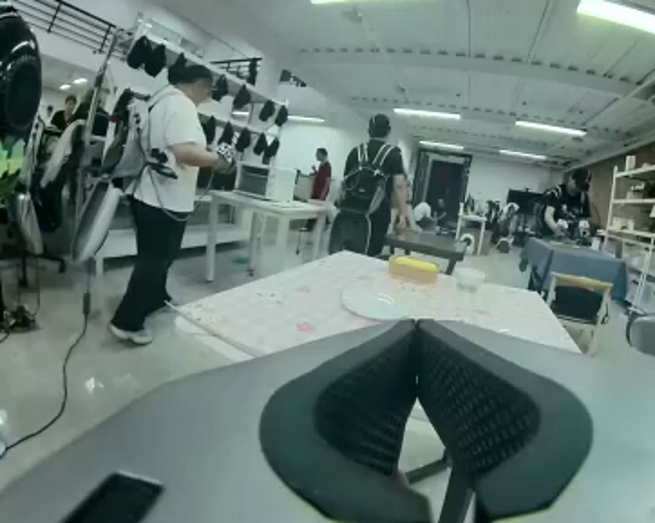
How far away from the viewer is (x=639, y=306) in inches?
74.82

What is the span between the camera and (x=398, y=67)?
3.190 m

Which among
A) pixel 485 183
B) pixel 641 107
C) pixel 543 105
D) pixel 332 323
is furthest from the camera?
pixel 485 183

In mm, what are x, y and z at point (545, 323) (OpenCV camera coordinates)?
(528, 191, 565)

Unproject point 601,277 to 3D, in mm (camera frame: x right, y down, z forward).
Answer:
(1896, 255, 1371)

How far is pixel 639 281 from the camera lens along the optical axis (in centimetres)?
191.6

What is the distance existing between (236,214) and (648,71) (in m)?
5.879

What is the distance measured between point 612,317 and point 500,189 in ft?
10.274

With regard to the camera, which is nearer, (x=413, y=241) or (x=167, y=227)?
(x=167, y=227)

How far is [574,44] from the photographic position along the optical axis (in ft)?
4.848

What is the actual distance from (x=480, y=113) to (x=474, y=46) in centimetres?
190.8

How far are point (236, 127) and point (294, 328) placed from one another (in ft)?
9.459

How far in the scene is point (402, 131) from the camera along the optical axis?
15.427 feet

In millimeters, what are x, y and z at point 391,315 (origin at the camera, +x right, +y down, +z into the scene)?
(134, 121, 597)

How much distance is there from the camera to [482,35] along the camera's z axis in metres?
1.996

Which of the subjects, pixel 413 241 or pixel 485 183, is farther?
pixel 485 183

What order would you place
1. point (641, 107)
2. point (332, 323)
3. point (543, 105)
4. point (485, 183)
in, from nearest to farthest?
point (332, 323)
point (641, 107)
point (543, 105)
point (485, 183)

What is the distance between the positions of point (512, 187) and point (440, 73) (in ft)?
8.693

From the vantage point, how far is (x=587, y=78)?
1.864 m

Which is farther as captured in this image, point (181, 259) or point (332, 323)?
point (181, 259)

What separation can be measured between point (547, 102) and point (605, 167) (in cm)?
200.7

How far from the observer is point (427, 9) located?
187.3cm

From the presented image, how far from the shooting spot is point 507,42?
1953 millimetres
